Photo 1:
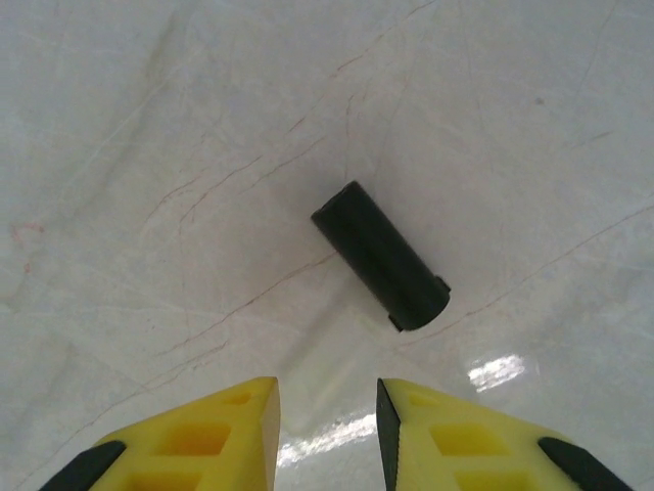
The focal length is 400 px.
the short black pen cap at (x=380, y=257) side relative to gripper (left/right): Right
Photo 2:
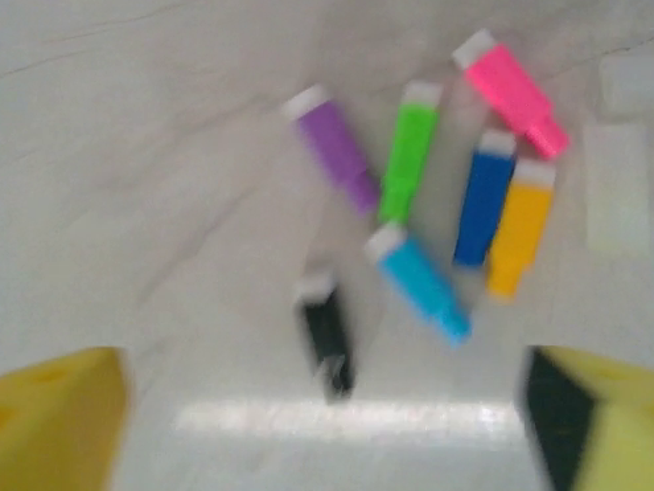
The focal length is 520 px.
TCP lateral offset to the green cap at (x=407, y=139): Right by 2.5cm
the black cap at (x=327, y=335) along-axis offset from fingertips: 6.0cm
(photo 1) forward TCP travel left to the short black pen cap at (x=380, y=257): 1.7cm
